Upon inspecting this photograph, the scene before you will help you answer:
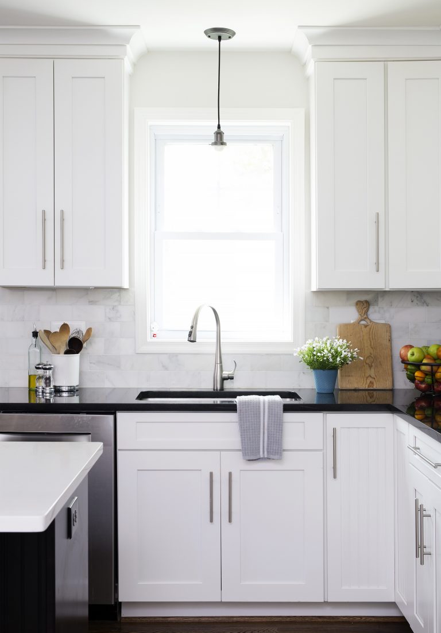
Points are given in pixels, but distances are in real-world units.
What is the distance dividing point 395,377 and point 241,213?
124 cm

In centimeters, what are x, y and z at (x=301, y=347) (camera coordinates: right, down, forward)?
(43, 16, 300)

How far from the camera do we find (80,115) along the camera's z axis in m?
2.79

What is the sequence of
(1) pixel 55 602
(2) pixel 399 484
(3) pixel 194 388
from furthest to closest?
(3) pixel 194 388 > (2) pixel 399 484 > (1) pixel 55 602

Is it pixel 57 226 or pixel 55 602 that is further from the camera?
pixel 57 226

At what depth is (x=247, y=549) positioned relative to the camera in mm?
2504

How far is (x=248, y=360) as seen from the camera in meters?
3.09

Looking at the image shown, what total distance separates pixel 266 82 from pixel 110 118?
89 centimetres

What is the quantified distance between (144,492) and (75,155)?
5.36 feet

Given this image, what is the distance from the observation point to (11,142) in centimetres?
278

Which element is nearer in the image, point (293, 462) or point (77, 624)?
point (77, 624)

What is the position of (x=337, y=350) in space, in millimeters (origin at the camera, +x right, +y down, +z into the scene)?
(581, 170, 2822)

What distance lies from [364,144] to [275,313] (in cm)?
101

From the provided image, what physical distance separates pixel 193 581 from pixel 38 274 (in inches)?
63.1

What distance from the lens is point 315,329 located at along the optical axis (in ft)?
10.2

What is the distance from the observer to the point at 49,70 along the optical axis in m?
2.78

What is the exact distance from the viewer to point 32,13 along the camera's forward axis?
105 inches

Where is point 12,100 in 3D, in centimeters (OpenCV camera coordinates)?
(-101, -105, 278)

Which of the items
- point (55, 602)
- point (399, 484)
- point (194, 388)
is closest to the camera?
point (55, 602)

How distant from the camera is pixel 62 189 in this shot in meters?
2.79

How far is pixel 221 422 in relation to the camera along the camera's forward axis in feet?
8.25

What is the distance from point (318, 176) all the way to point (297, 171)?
0.30 m

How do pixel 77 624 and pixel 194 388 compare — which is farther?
pixel 194 388
